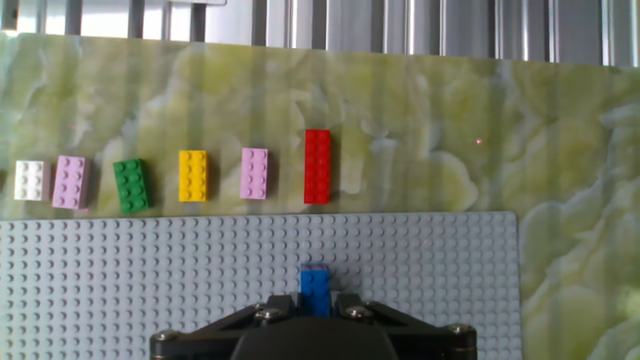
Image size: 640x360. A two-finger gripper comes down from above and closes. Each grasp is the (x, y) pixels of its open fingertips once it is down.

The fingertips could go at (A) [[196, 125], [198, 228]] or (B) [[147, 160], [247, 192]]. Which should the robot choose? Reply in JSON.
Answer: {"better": "A", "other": "blocked"}

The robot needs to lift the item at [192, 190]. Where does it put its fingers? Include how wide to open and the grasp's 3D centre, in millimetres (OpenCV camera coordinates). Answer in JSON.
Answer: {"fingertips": [[164, 177], [227, 175]], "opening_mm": 38, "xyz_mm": [-80, 0, 284]}

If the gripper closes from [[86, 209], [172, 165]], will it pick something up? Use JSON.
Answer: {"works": false, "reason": "blocked"}

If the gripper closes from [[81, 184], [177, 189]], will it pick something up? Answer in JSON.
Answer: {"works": false, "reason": "blocked"}

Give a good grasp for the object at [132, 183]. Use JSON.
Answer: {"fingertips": [[102, 192], [166, 179]]}

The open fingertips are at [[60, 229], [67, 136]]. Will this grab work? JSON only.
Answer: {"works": true}

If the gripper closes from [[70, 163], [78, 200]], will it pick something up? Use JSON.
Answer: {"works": false, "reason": "too_narrow"}

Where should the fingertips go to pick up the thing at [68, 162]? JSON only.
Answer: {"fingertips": [[64, 228], [82, 138]]}

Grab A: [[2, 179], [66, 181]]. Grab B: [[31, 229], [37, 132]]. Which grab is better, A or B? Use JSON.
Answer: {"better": "B", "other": "blocked"}

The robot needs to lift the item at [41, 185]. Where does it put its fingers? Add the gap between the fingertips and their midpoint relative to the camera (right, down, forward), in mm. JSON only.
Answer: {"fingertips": [[19, 223], [46, 138]], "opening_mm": 54, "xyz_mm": [-177, 3, 278]}

